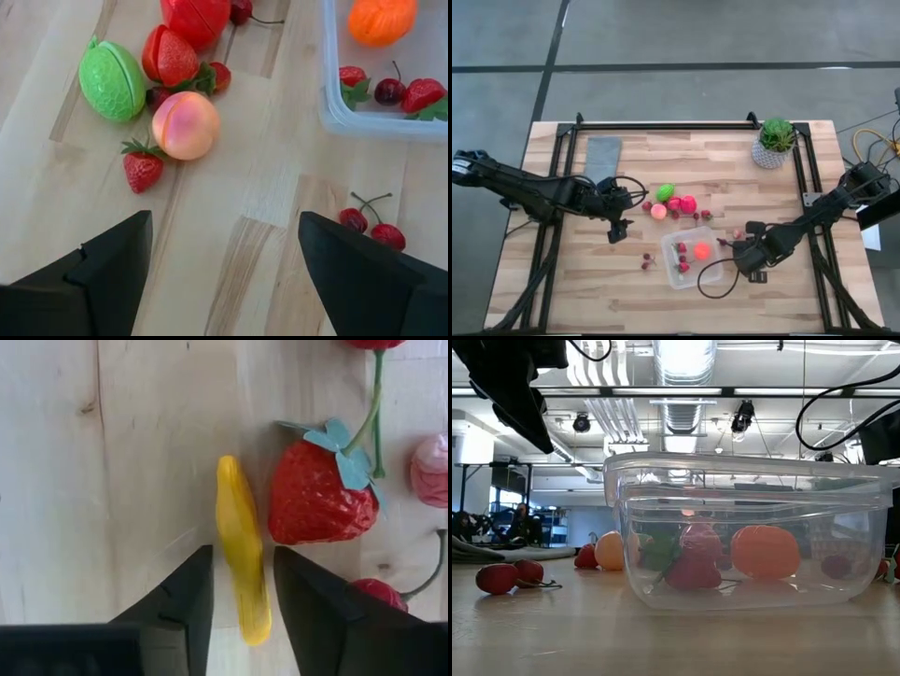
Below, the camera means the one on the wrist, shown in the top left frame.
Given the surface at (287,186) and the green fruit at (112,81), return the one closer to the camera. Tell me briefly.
Going with the green fruit at (112,81).
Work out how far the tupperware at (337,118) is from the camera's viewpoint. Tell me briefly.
Close to 0.216 metres.
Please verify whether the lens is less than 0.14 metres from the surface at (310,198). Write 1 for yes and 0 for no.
0
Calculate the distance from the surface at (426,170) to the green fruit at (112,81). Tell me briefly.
approx 0.275 metres
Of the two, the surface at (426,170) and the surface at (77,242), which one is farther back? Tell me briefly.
It would be the surface at (426,170).
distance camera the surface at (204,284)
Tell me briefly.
Roughly 0.239 metres from the viewpoint.
